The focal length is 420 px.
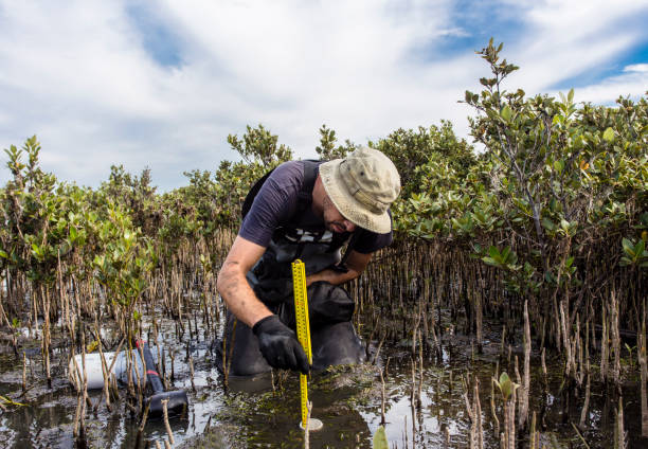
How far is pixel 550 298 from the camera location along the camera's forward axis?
382 centimetres

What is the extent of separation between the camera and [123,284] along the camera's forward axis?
3.50 meters

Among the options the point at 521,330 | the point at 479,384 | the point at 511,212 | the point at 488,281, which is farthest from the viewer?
the point at 488,281

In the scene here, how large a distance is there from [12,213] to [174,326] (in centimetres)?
225

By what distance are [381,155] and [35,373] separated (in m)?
3.49

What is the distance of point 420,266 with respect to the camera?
20.1ft

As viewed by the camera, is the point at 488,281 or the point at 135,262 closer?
the point at 135,262

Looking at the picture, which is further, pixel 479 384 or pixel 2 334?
pixel 2 334

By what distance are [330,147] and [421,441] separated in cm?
654

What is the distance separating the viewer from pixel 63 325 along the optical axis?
175 inches

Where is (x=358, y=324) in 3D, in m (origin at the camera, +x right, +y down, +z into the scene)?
(0.39, 1.13, 4.79)

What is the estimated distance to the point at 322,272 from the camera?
384 centimetres

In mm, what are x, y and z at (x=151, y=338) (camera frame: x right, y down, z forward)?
(-1973, 1305, 4863)

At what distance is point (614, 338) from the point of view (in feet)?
8.95

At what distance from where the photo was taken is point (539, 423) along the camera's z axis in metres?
2.51

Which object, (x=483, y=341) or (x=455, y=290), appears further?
(x=455, y=290)

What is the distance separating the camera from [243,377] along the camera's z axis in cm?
347

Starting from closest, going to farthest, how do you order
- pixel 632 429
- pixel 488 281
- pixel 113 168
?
pixel 632 429
pixel 488 281
pixel 113 168

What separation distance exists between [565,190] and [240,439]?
318 cm

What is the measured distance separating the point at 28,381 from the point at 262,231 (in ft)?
8.01

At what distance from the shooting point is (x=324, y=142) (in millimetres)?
8320

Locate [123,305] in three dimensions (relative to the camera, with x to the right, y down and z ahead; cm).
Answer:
(-168, 68, 356)

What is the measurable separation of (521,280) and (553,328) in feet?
1.85
